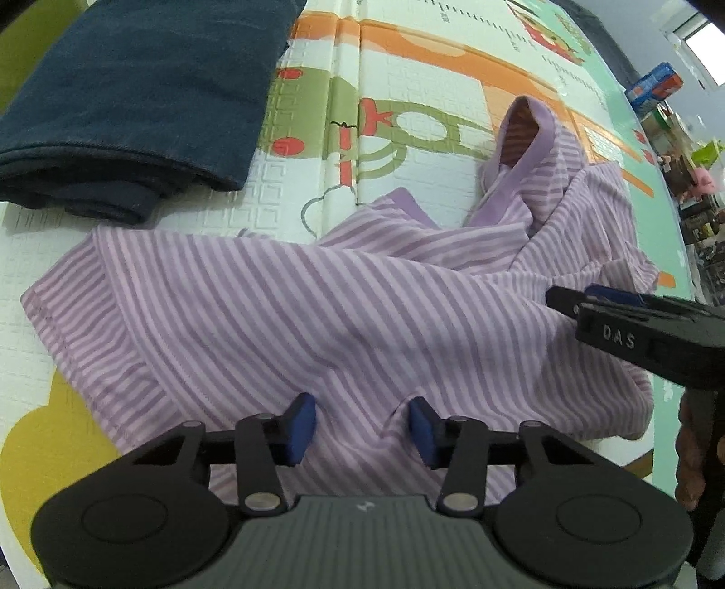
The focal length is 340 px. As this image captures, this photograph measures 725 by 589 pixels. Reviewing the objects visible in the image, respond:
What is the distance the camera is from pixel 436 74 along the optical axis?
25.5 cm

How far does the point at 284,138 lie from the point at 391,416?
0.186m

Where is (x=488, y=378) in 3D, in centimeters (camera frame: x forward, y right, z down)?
(15.8, 6.1, 3.5)

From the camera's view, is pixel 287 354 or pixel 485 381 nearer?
pixel 287 354

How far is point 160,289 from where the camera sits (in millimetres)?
129

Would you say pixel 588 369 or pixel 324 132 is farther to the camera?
pixel 324 132

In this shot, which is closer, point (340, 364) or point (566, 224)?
point (340, 364)

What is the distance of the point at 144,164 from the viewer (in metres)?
0.134

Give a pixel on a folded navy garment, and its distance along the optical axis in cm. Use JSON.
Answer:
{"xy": [136, 90], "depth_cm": 12.5}

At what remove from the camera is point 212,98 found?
5.88 inches

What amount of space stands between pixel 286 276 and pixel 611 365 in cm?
18.0

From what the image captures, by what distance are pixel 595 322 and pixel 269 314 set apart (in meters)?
0.155

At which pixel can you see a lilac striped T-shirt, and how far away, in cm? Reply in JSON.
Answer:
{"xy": [317, 317], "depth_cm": 13.3}

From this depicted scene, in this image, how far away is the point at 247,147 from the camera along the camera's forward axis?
16.8cm

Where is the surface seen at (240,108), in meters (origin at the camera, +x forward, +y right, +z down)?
(0.162, -0.074, -0.117)

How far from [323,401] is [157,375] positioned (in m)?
0.074

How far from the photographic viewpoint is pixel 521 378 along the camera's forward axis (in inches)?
6.28

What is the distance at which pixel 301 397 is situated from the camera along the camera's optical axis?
121 millimetres

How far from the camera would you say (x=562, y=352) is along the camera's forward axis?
0.159 metres
